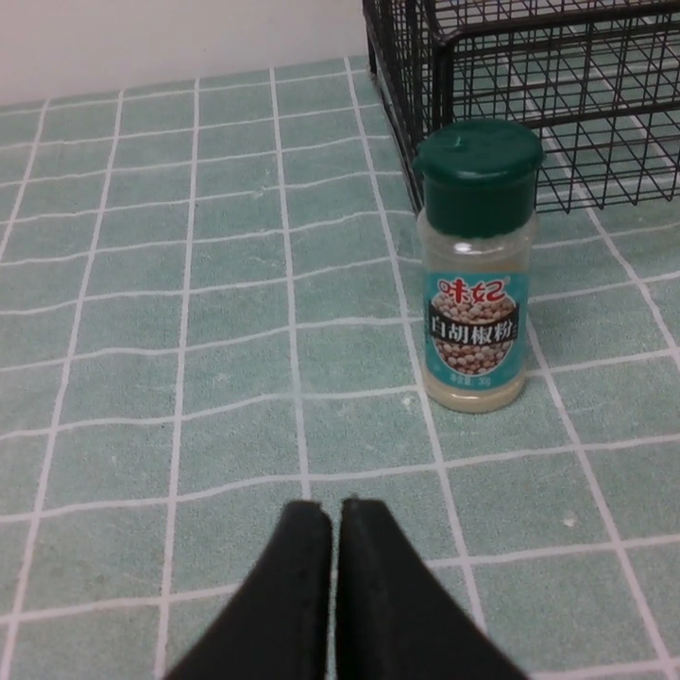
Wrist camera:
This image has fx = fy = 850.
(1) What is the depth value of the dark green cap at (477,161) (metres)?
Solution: 0.250
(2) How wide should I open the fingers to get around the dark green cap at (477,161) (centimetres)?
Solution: 3.3
